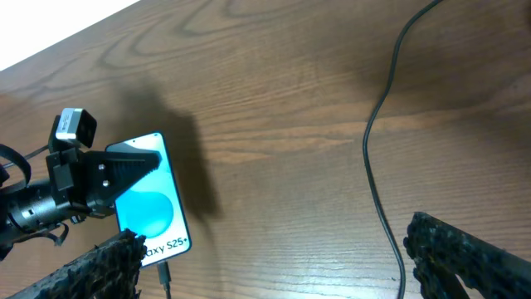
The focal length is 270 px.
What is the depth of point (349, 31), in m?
0.343
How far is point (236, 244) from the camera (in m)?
0.356
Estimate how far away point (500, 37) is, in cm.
27.9
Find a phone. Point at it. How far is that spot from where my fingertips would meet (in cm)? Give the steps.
Where the fingertips would meet: at (262, 247), depth ≈ 9.5 cm
Phone: at (150, 214), depth ≈ 31.4 cm
Ahead = object depth - fingertip depth = 31.4 - 9.5 = 21.9 cm
Right of the fingertips ≈ -13.1 cm
Down from the fingertips ≈ 4.3 cm
Distance = sqrt(ahead^2 + right^2 + down^2) = sqrt(21.9^2 + (-13.1)^2 + 4.3^2) = 25.9 cm
